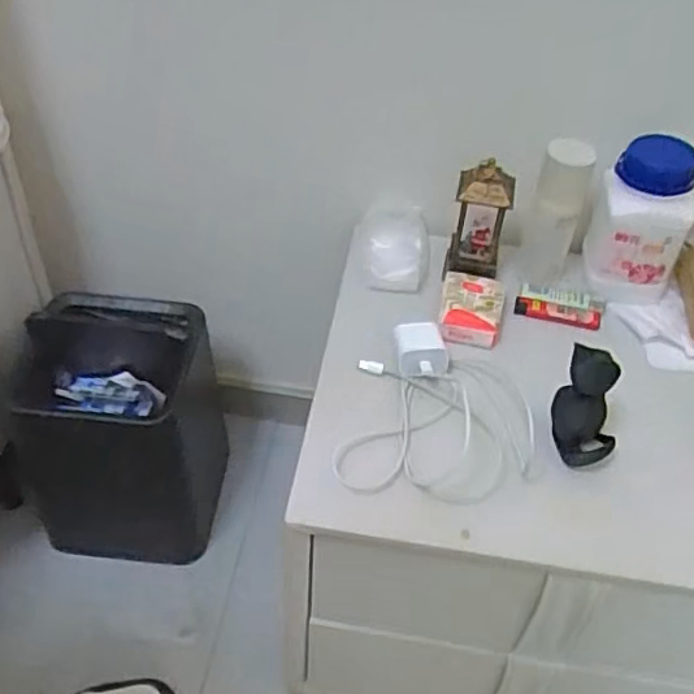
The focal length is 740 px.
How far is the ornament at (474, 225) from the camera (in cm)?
71.9
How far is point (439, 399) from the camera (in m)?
0.596
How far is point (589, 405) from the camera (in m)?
0.553
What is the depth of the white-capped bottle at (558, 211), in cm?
70.7
